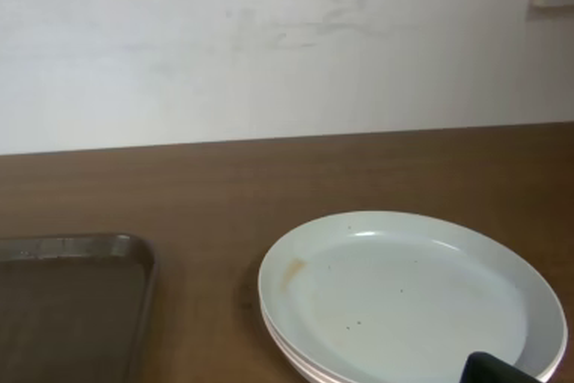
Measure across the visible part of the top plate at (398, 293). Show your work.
Real size: about 18.4 cm
Edges: (259, 284), (566, 331)
Size in pixels = sqrt((566 - 259)^2 + (331 - 284)^2) = 311 px
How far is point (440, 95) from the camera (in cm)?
58.6
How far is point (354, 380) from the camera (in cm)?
26.2
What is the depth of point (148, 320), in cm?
34.6
